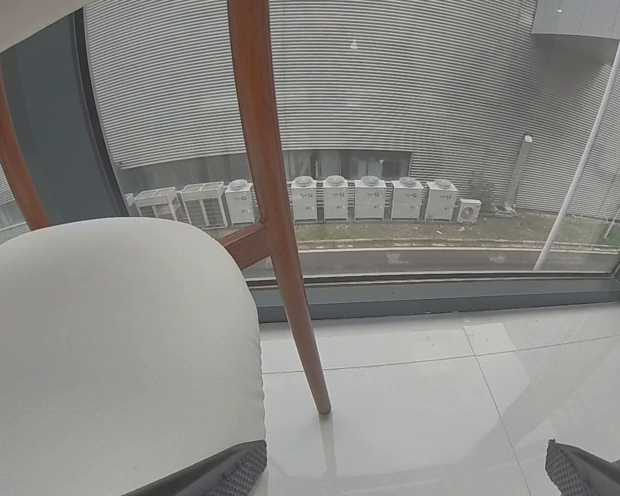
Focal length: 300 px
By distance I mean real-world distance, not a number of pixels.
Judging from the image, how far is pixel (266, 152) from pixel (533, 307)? Best guess: 0.794 m.
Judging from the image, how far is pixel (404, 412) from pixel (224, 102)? Best guess: 0.655 m.
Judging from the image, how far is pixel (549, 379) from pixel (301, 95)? Best guess: 0.778 m.
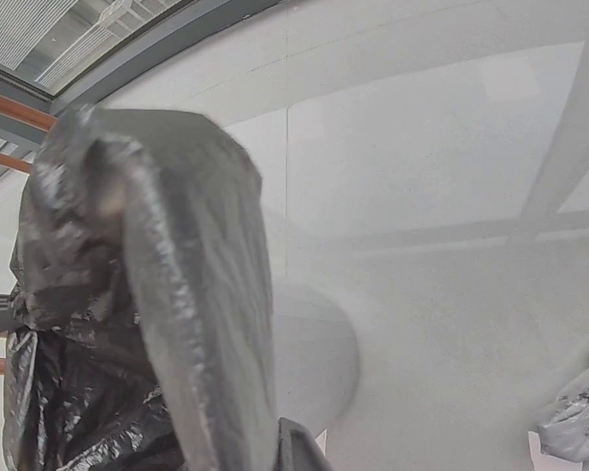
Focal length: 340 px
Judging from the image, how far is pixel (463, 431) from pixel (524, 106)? Best guess: 0.355 m.
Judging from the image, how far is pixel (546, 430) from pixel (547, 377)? Best guess: 0.055 m.
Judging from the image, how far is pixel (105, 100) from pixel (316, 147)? Best guess: 0.635 m.
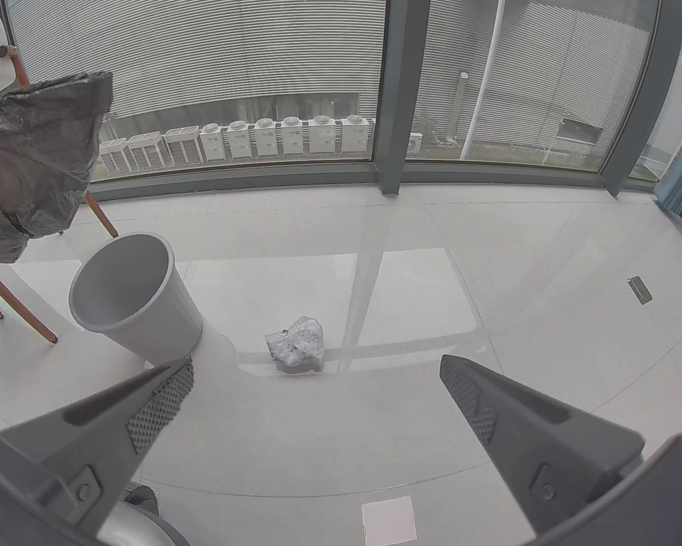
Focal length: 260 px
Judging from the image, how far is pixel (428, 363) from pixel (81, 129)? Best guess: 0.734 m.
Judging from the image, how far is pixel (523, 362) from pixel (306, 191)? Best guess: 0.861 m.
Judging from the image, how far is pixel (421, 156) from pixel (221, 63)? Best guess: 0.840 m.
